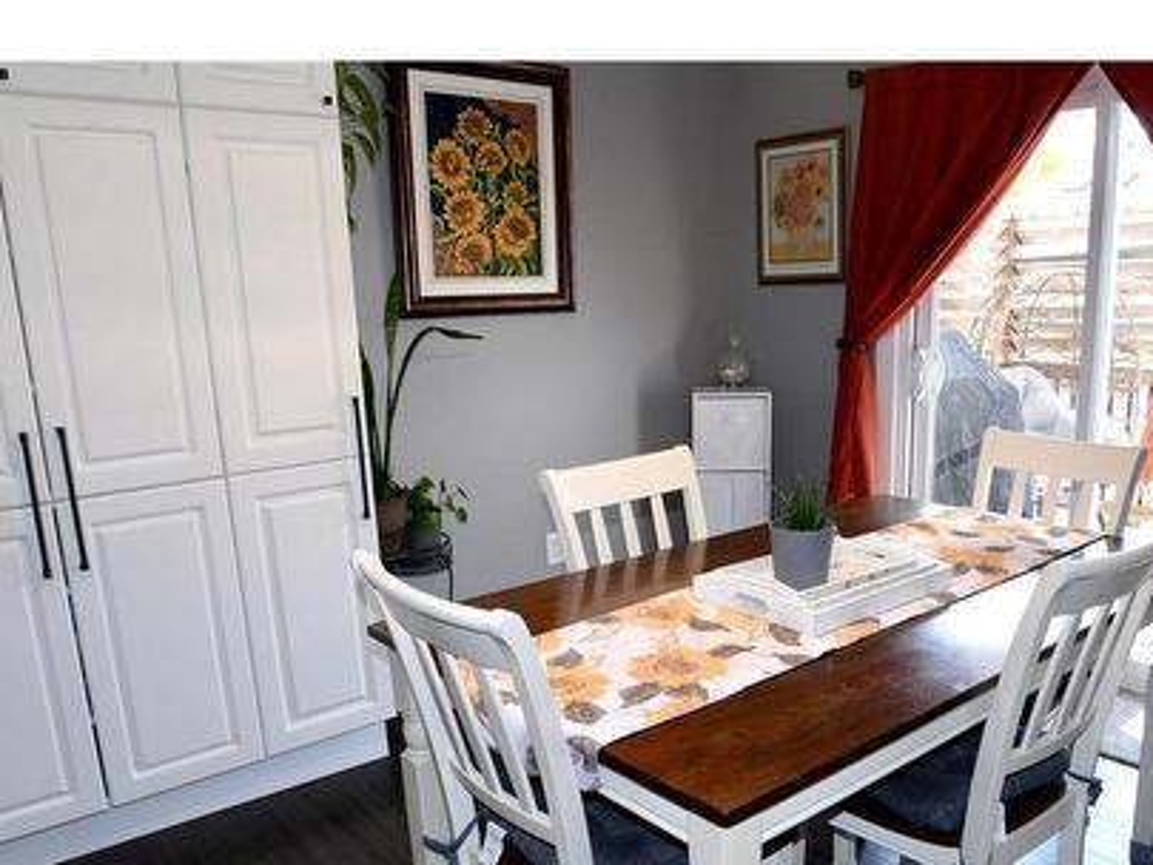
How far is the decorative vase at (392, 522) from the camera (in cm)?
309.6
